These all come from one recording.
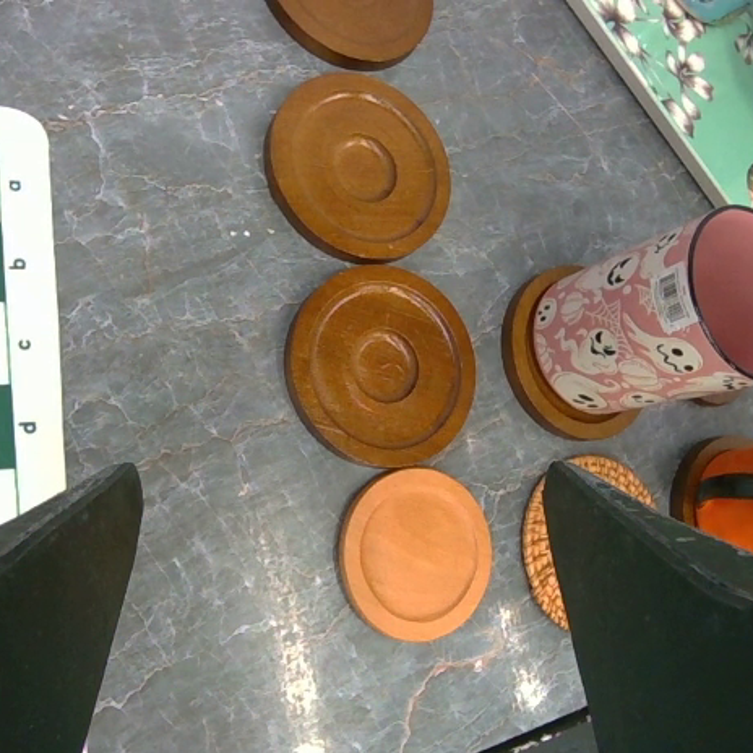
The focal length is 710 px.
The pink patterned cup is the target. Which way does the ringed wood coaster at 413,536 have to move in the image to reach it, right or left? Right
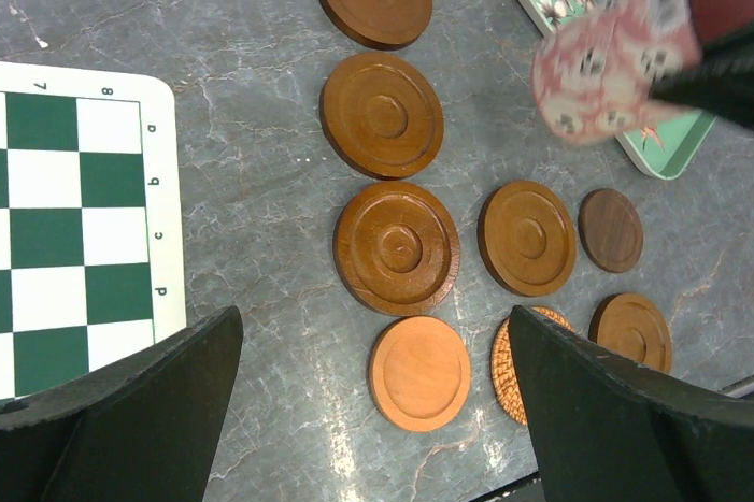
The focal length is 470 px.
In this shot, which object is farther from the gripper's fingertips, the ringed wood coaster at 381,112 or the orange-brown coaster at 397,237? The ringed wood coaster
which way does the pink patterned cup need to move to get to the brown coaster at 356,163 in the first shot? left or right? Left
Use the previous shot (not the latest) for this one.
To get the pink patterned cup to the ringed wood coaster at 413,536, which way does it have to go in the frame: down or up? Down
